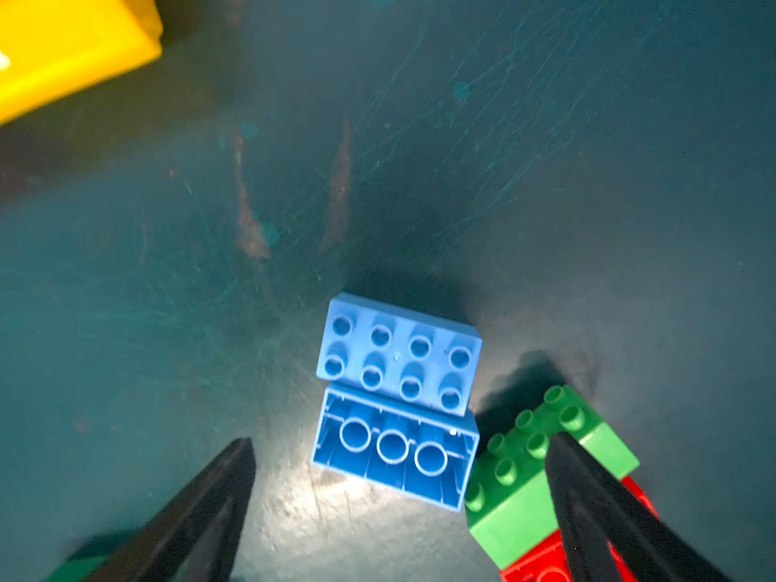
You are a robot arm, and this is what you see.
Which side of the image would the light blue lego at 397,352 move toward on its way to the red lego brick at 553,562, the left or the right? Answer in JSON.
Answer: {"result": "right"}
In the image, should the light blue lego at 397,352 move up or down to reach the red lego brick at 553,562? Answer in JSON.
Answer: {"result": "down"}
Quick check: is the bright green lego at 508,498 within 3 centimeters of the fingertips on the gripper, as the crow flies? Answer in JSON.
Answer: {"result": false}
